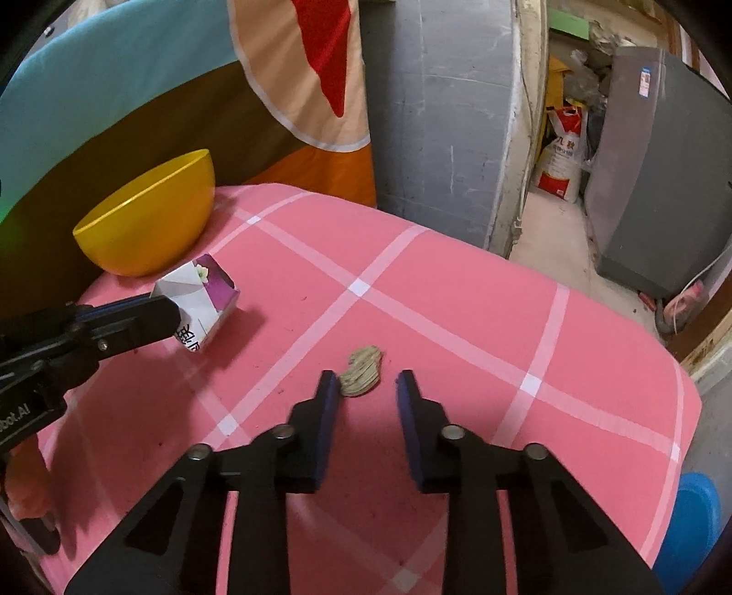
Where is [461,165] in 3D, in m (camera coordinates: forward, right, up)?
(0.448, 0.180, 0.255)

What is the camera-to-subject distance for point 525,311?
0.13m

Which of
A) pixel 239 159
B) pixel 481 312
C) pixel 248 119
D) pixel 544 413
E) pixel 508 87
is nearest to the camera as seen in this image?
pixel 544 413

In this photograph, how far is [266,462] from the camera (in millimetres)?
63

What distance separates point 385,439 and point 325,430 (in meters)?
0.03

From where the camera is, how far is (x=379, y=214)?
19.0cm

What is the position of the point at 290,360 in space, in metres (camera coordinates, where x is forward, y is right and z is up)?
(0.128, -0.034, -0.026)

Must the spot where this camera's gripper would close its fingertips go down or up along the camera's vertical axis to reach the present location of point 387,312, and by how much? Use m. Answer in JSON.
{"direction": "up", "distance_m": 0.033}

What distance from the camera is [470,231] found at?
0.55 meters

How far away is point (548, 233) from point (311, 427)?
3.564 feet

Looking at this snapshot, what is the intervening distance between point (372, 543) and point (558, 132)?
1376mm

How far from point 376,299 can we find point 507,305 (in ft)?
0.23

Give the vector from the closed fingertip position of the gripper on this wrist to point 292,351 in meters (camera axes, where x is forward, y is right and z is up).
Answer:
(0.002, -0.035, 0.014)

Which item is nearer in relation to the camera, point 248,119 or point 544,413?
point 544,413

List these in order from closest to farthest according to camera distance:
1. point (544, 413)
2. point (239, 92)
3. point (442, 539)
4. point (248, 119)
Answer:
point (442, 539) → point (544, 413) → point (239, 92) → point (248, 119)

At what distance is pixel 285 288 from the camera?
0.15 metres

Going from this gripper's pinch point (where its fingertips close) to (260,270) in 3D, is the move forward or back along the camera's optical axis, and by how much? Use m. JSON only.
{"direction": "forward", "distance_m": 0.031}

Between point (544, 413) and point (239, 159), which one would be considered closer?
point (544, 413)

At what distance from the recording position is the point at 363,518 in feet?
0.27

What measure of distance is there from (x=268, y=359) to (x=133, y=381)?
0.301ft

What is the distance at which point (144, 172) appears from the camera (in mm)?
185

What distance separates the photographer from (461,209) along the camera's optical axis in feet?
1.71

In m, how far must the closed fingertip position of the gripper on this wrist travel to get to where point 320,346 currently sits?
0.03

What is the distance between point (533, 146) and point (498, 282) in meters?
0.41

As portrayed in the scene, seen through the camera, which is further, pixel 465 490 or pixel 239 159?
pixel 239 159

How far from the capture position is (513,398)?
10.5 centimetres

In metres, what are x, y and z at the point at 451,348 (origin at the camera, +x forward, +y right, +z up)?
(0.124, 0.041, -0.020)
